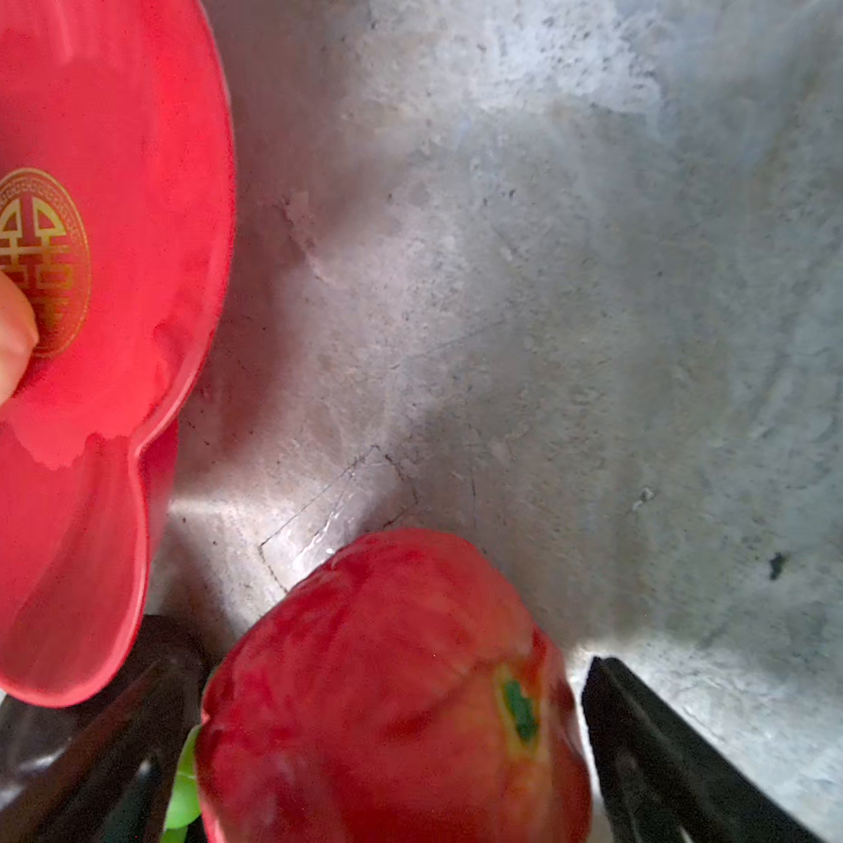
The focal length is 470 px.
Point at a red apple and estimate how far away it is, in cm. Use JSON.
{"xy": [383, 693], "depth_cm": 7.1}
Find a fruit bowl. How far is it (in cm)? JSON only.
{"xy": [128, 108], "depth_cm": 14.1}
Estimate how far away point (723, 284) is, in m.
0.094
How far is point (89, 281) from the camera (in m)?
0.157
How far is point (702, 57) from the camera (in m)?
0.090
